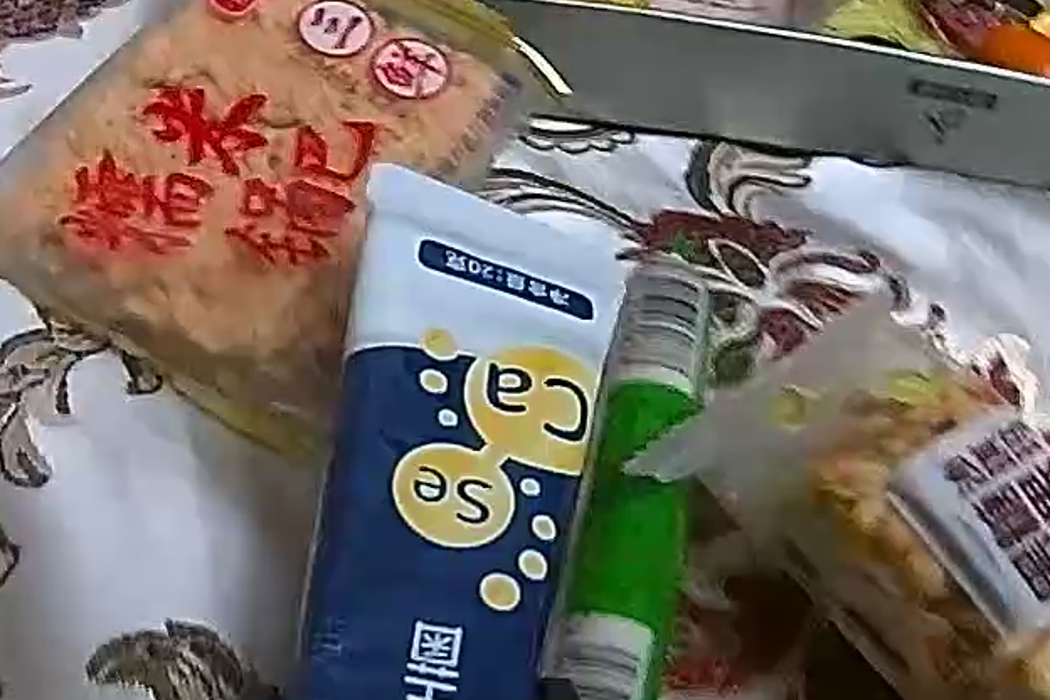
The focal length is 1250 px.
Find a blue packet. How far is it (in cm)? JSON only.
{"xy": [480, 318], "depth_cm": 17.1}
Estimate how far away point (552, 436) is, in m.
0.16
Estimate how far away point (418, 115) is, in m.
0.24
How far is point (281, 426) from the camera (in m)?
0.22
